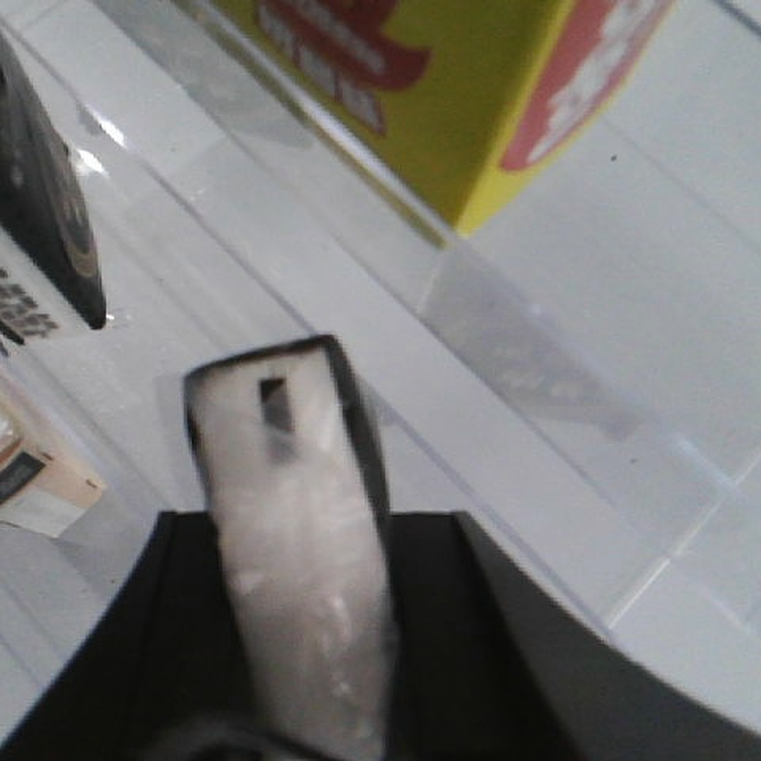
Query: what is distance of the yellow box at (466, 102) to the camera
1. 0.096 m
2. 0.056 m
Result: 1.
